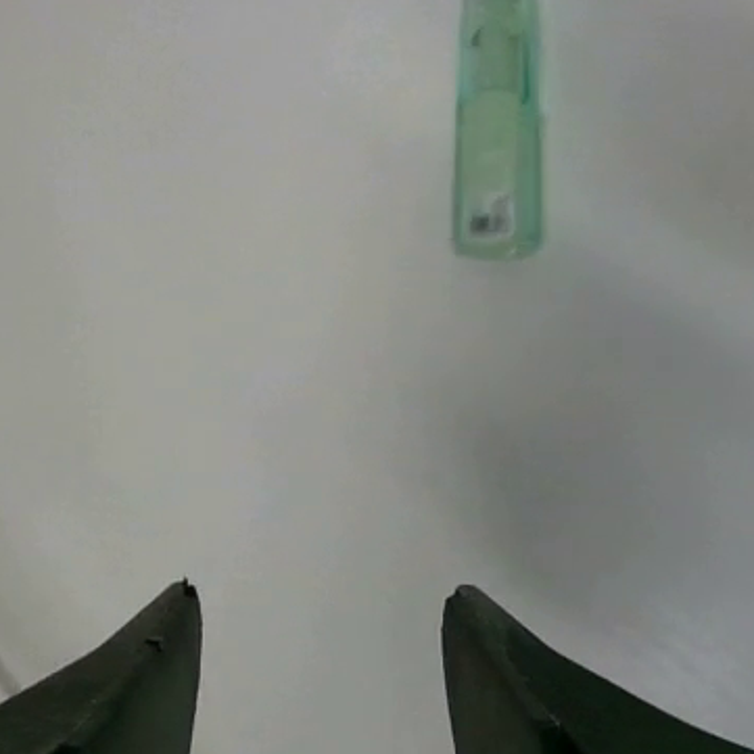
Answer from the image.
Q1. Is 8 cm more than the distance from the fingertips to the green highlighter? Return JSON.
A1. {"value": false}

